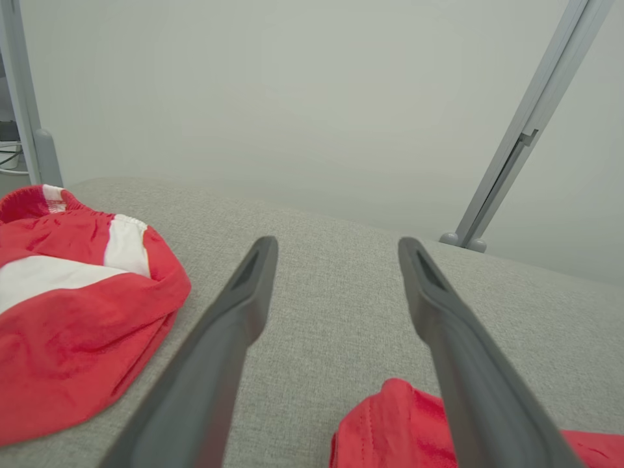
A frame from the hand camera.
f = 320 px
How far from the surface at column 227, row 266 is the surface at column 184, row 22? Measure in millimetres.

539 mm

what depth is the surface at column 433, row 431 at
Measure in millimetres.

175 mm

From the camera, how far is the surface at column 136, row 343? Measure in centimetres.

20.7 cm

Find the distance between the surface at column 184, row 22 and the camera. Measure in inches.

23.5 in

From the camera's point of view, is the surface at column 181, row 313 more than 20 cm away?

Yes

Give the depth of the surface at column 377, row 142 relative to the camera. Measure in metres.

0.642 m

